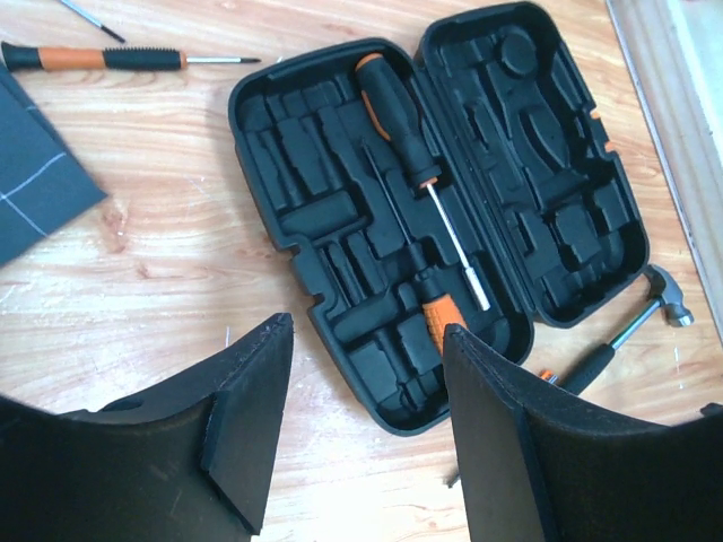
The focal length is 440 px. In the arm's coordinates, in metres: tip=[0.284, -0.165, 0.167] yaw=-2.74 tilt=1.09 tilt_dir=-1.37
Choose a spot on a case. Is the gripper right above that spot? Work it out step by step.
Case: pixel (536, 197)
Spot straight below the gripper: (281, 340)
Gap right in the picture ≈ 0.202 m
Gap up in the picture ≈ 0.126 m
Picture right, in the arm's axes = (cos(yaw), sin(yaw)) = (cos(-2.74), sin(-2.74)) = (-0.920, -0.391)
Picture up, in the arm's axes = (-sin(yaw), cos(yaw)) = (0.391, -0.920)
Move = gap right * picture right + gap up * picture up = 0.202 * (-0.920, -0.391) + 0.126 * (0.391, -0.920) = (-0.137, -0.195) m
Goal = tip + move = (0.284, -0.165) + (-0.137, -0.195) = (0.147, -0.360) m
Distance to move = sqrt((-0.137)^2 + (-0.195)^2) = 0.238 m
Lined up (within 0.02 m)? 0.238 >= 0.02, so no
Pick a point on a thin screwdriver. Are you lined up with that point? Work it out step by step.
Thin screwdriver: pixel (51, 59)
Spot straight below the gripper: (281, 340)
Gap right in the picture ≈ -0.145 m
Gap up in the picture ≈ 0.152 m
Picture right, in the arm's axes = (cos(yaw), sin(yaw)) = (cos(-2.74), sin(-2.74)) = (-0.920, -0.391)
Picture up, in the arm's axes = (-sin(yaw), cos(yaw)) = (0.391, -0.920)
Move = gap right * picture right + gap up * picture up = -0.145 * (-0.920, -0.391) + 0.152 * (0.391, -0.920) = (0.193, -0.083) m
Goal = tip + move = (0.284, -0.165) + (0.193, -0.083) = (0.477, -0.248) m
Distance to move = sqrt(0.193^2 + (-0.083)^2) = 0.210 m
Lined up (within 0.02 m)? 0.210 >= 0.02, so no
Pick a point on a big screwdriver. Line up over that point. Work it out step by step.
Big screwdriver: pixel (390, 104)
Spot straight below the gripper: (281, 340)
Gap right in the picture ≈ 0.056 m
Gap up in the picture ≈ 0.161 m
Picture right, in the arm's axes = (cos(yaw), sin(yaw)) = (cos(-2.74), sin(-2.74)) = (-0.920, -0.391)
Picture up, in the arm's axes = (-sin(yaw), cos(yaw)) = (0.391, -0.920)
Move = gap right * picture right + gap up * picture up = 0.056 * (-0.920, -0.391) + 0.161 * (0.391, -0.920) = (0.011, -0.170) m
Goal = tip + move = (0.284, -0.165) + (0.011, -0.170) = (0.295, -0.335) m
Distance to move = sqrt(0.011^2 + (-0.170)^2) = 0.170 m
Lined up to begin with (within 0.02 m)? 0.170 >= 0.02, so no
